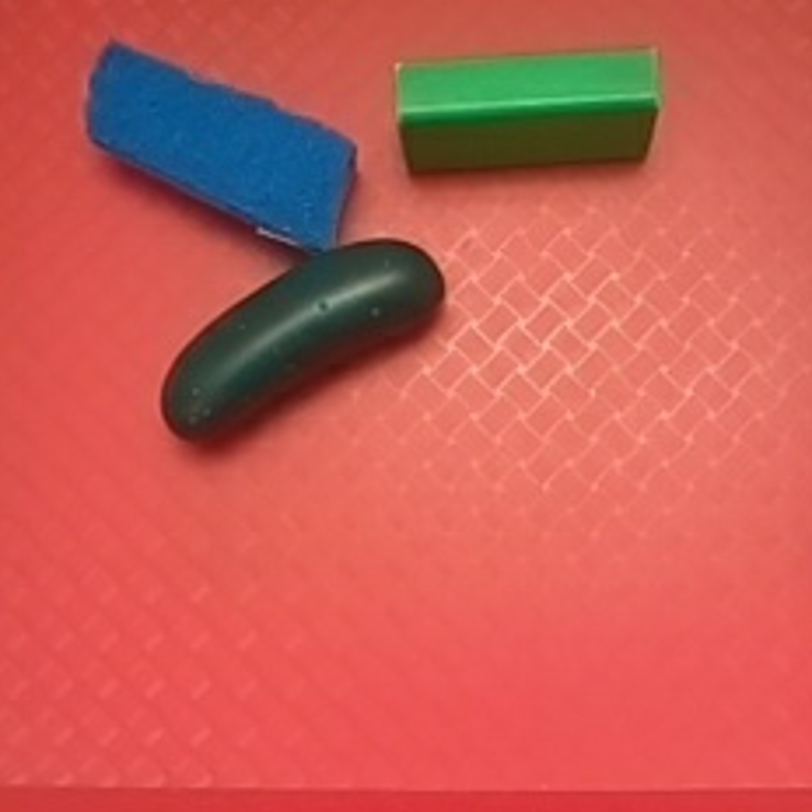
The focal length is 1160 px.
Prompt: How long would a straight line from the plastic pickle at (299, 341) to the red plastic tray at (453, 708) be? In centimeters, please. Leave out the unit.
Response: 9.4

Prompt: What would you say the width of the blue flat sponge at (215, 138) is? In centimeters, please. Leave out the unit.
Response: 2.8

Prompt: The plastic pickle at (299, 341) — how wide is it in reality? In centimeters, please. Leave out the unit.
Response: 2.4

